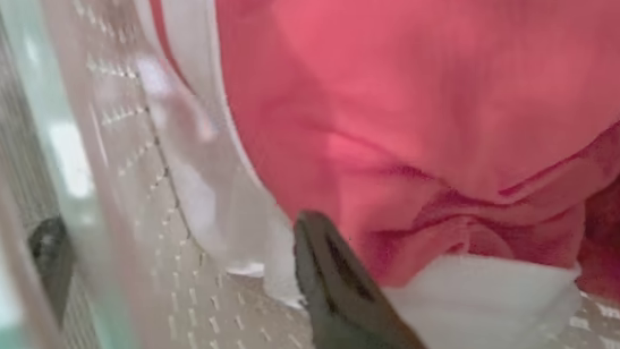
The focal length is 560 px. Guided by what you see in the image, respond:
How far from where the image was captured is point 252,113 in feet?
0.604

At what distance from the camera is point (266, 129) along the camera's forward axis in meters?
0.185

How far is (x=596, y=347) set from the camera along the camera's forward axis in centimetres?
21.6

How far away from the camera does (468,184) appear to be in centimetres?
19.5

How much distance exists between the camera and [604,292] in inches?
9.01
